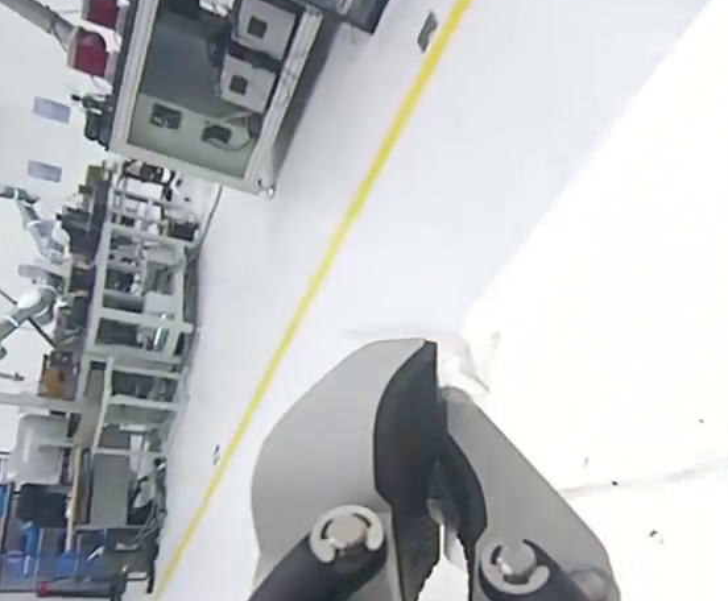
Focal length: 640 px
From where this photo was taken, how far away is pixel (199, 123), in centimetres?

360.2 centimetres

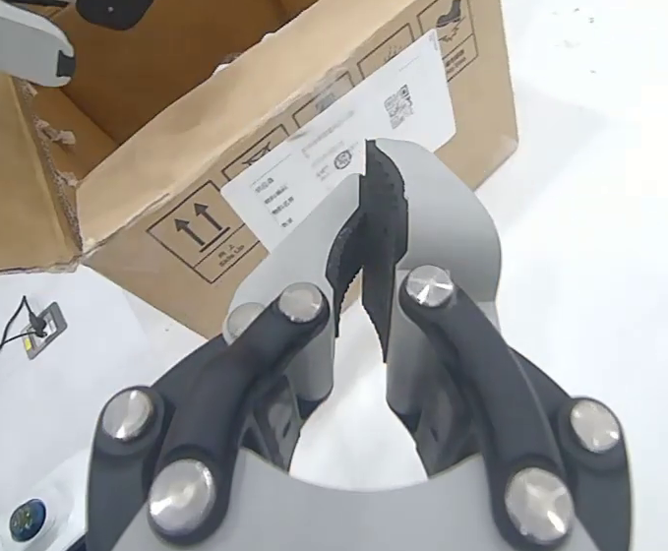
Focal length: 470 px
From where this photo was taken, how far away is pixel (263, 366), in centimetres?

7.9 centimetres

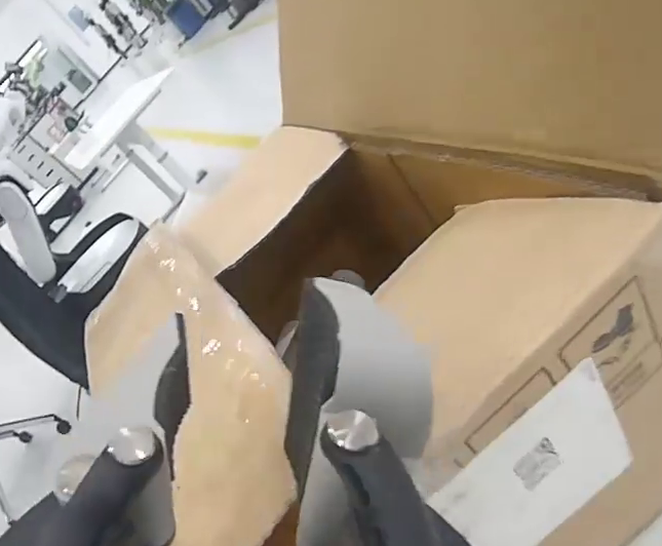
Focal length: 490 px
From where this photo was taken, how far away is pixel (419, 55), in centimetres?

24.6 centimetres

